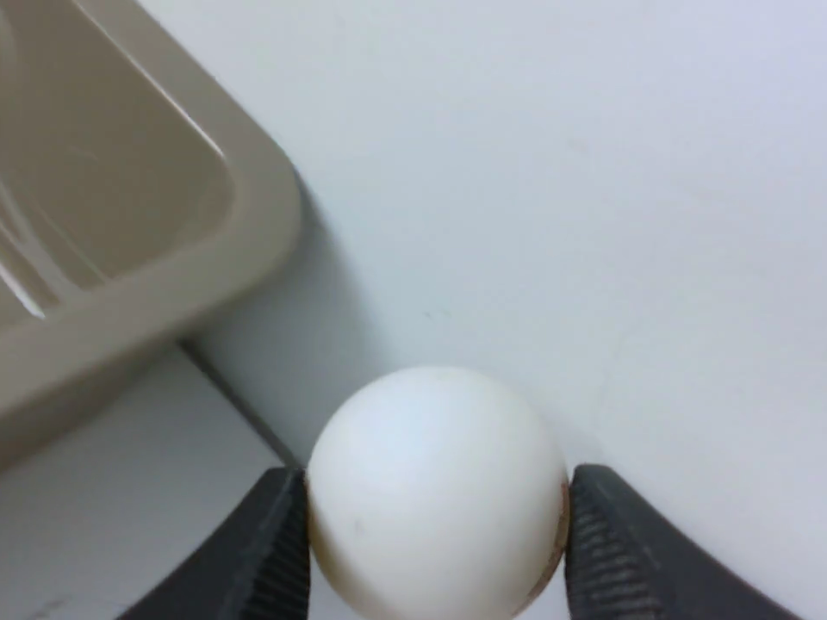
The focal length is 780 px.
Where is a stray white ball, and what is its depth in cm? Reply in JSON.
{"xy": [438, 468], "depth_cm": 10.0}
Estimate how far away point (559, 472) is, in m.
0.109
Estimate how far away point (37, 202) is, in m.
0.216
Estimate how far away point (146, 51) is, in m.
0.163
